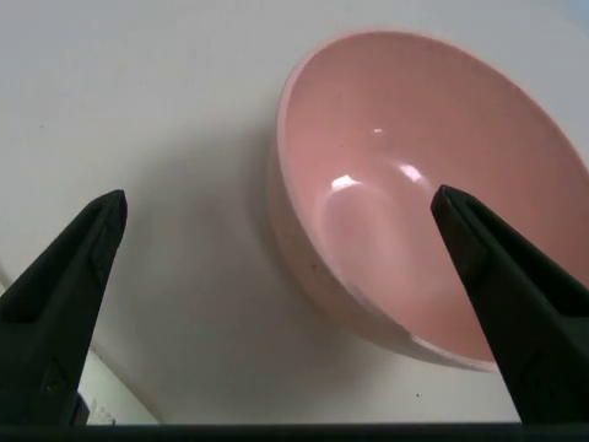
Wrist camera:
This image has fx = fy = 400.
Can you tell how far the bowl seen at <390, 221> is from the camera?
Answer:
241 mm.
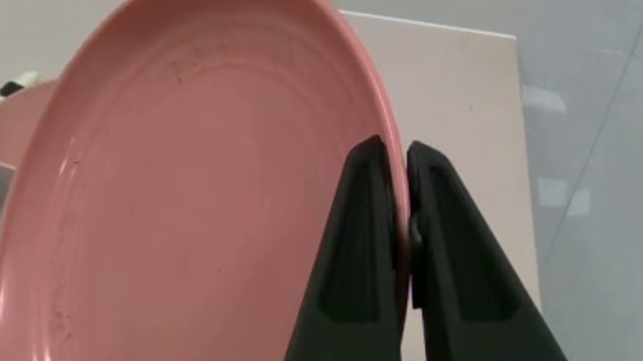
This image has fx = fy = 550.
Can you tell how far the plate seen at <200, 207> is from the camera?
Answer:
169 mm.
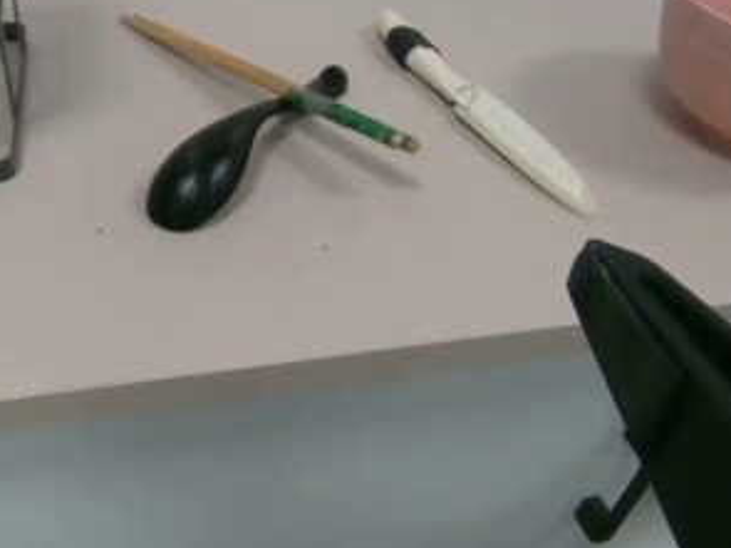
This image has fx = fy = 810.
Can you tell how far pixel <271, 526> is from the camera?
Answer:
409 mm.
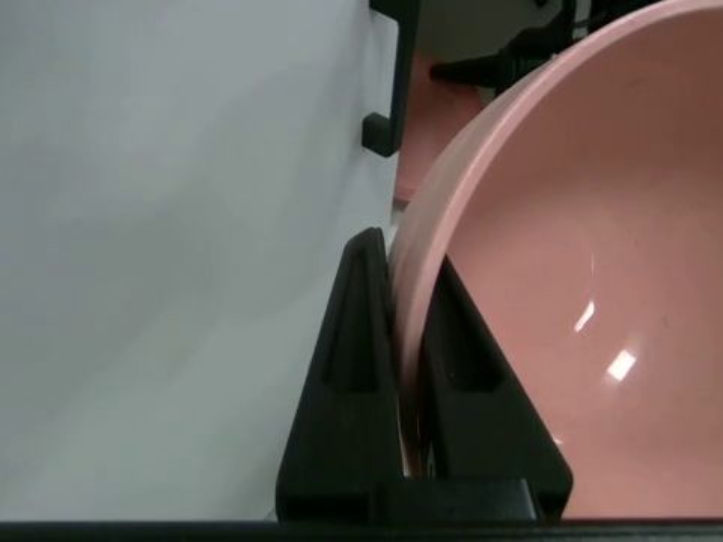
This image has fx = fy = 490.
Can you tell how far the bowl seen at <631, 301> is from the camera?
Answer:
167 mm.
